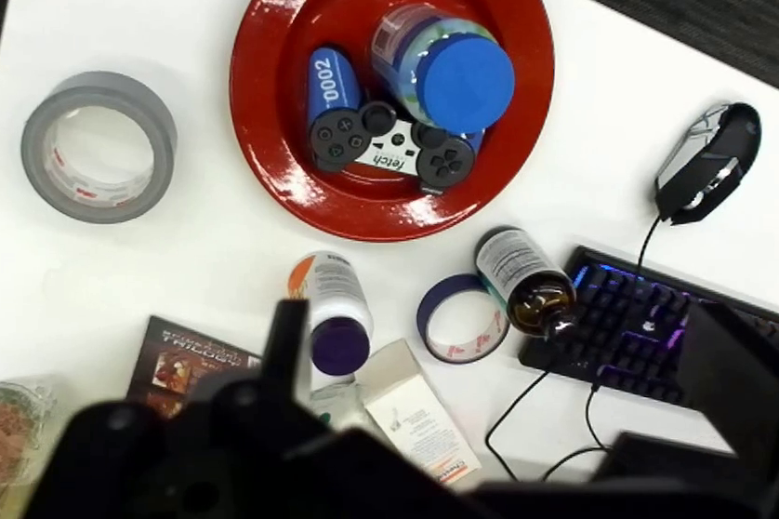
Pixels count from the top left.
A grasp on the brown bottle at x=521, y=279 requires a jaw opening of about 54 mm.
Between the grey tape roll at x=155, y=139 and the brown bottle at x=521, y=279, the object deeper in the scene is the brown bottle.
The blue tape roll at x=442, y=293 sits 639 mm from the camera.
